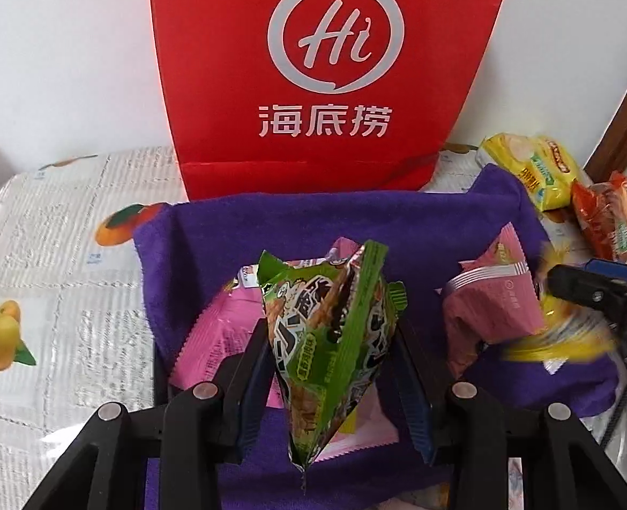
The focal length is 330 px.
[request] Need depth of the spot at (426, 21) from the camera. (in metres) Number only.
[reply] 0.160
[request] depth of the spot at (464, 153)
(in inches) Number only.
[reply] 15.0
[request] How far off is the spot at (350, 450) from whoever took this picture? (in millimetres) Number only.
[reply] 159
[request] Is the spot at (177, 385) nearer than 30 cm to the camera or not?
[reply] yes
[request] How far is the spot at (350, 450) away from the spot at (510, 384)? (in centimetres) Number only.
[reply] 13.7
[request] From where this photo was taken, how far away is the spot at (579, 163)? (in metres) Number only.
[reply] 0.474
